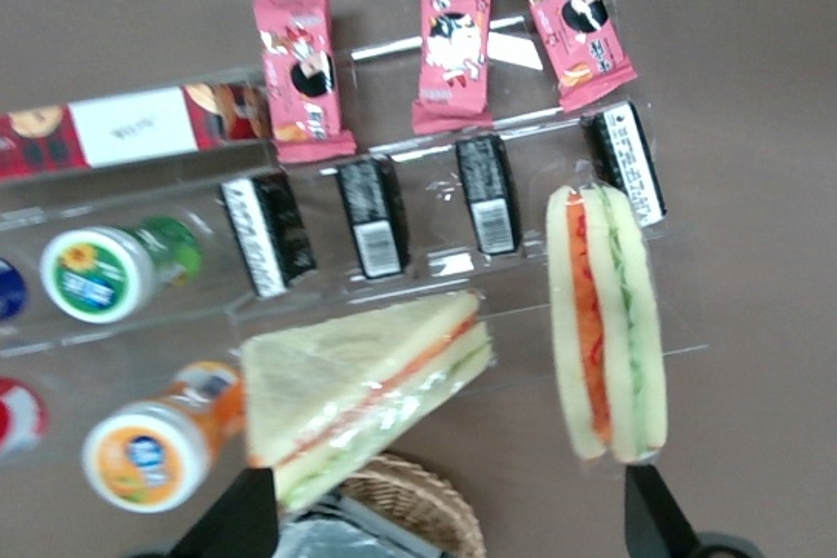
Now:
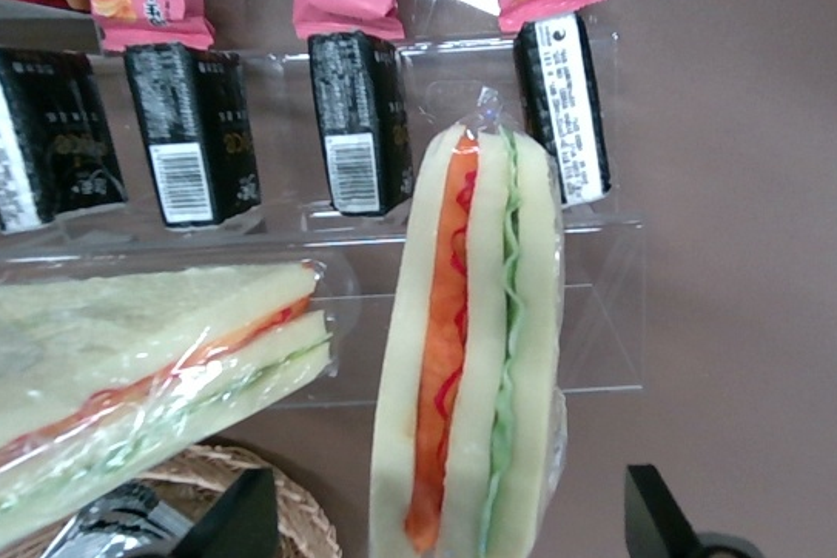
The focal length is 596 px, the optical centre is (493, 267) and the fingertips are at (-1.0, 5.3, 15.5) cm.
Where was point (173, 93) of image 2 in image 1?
[369, 190]
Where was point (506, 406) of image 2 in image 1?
[636, 353]
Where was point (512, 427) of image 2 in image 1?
[642, 365]
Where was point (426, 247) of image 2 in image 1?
[564, 266]
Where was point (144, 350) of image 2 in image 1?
[398, 355]
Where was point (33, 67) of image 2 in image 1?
[270, 186]
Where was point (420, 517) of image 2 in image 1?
[598, 423]
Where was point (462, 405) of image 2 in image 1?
[609, 357]
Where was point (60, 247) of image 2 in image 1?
[289, 303]
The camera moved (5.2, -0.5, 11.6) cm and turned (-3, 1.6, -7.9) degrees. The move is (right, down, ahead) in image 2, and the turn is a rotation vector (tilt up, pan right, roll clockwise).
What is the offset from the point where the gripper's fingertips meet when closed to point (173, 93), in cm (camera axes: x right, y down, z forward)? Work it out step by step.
Match in image 1: (369, 190)
Lens distortion: small
Corrected for the turn = (369, 190) rotated by (3, -1.6, 7.9) degrees = (365, 140)
Parallax in x = 365 − 173 = 192 px
Pixels from centre = 365 − 493 = -128 px
Depth = (focal length × move right − pixels from centre × move ahead) ÷ parallax = (596 × 5.2 − (-128) × 11.6) ÷ 192 = (3099.2 − (-1484.8)) ÷ 192 = 4584 ÷ 192 = 23.9 cm
Right of the camera ≈ -13.0 cm
Down from the camera ≈ -7.1 cm
Offset = (right, down, depth) − fingertips = (-13.0, -7.1, 23.9) − (-1.0, 5.3, 15.5) = (-12.0, -12.4, 8.4) cm
Would the fingertips close on that exact spot? no
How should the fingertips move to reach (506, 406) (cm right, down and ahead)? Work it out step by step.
Match in image 1: (636, 353)
Lens distortion: small
Corrected for the turn = (636, 353) rotated by (3, -1.6, 7.9) degrees = (607, 338)
Parallax in x = 607 − 506 = 101 px
Pixels from centre = 607 − 493 = 114 px
Depth = (focal length × move right − pixels from centre × move ahead) ÷ parallax = (596 × 5.2 − 114 × 11.6) ÷ 101 = (3099.2 − 1322.4) ÷ 101 = 1776.8 ÷ 101 = 17.6 cm
Right of the camera = (x − centre x) × depth ÷ focal length = (506 − 493) × 17.6 ÷ 596 = 0.4 cm
Down from the camera = (y − centre y) × depth ÷ focal length = (406 − 267) × 17.6 ÷ 596 = 4.1 cm
Offset = (right, down, depth) − fingertips = (0.4, 4.1, 17.6) − (-1.0, 5.3, 15.5) = (1.4, -1.2, 2.1) cm
Would the fingertips close on that exact spot? no
